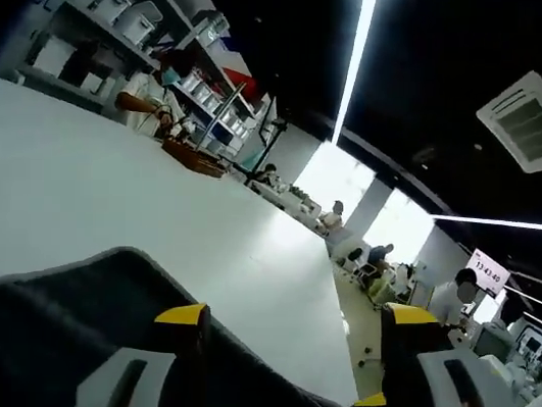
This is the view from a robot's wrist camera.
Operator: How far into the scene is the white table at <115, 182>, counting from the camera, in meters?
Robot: Close to 0.352 m.
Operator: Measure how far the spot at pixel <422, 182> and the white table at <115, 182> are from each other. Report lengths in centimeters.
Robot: Around 534.4 cm, point to point.
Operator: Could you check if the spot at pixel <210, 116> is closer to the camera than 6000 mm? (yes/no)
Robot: Yes
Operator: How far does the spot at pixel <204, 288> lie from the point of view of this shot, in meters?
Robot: It's 0.265 m away.
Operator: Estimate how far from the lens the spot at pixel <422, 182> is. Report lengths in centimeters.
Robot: The spot at pixel <422, 182> sits about 409.2 cm away.
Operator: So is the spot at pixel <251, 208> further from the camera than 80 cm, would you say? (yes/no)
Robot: Yes
